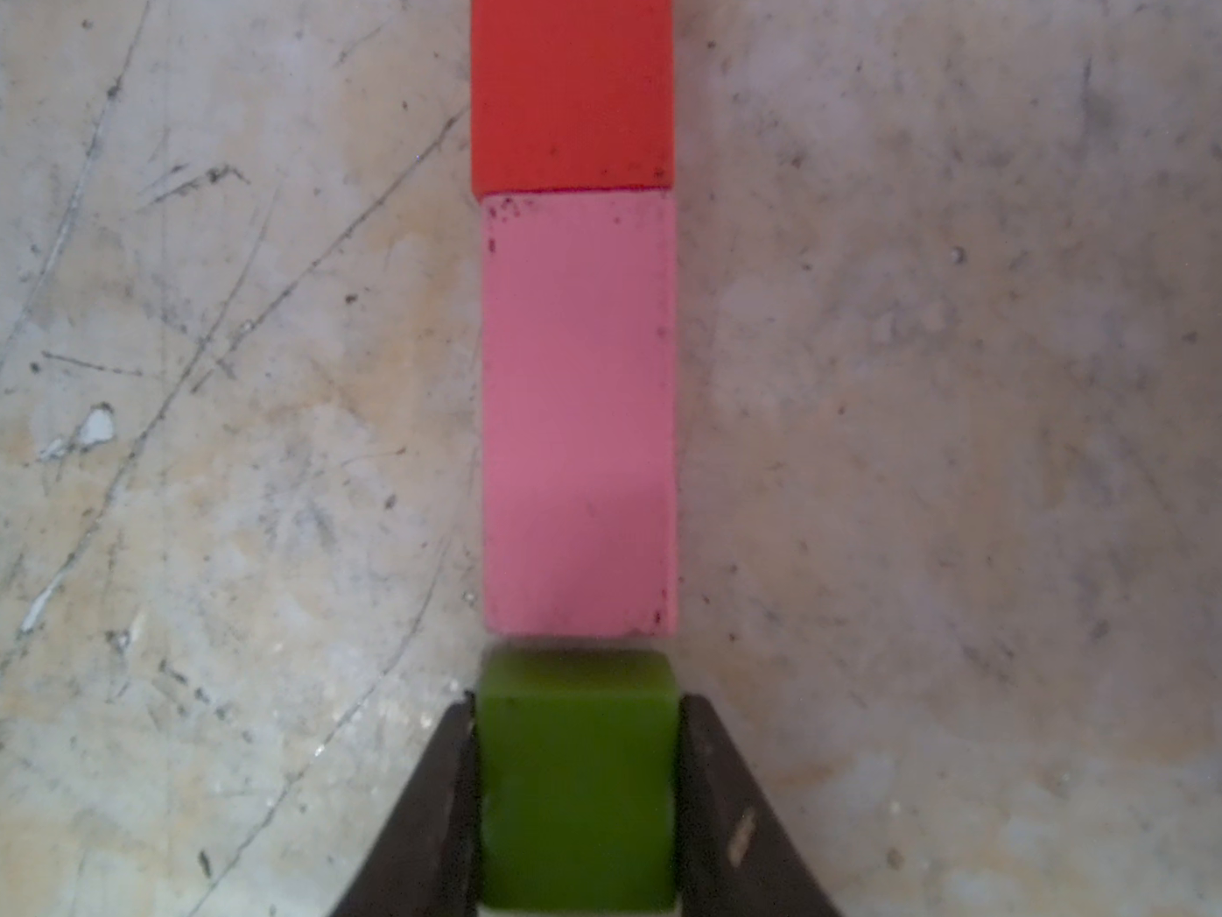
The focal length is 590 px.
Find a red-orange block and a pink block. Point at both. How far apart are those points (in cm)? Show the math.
Red-orange block: pixel (572, 44), depth ≈ 8.5 cm
Pink block: pixel (582, 412), depth ≈ 8.6 cm
Gap across the image ≈ 5.0 cm
Depth gap = 8.6 - 8.5 = 0.1 cm
Straight-line distance = √(gap across the image² + depth gap²) = √(5.0² + 0.1²) = 5.0 cm
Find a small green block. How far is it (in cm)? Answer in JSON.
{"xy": [577, 795], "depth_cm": 8.7}
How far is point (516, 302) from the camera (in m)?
0.087
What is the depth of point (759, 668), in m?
0.099
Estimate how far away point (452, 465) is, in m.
0.102
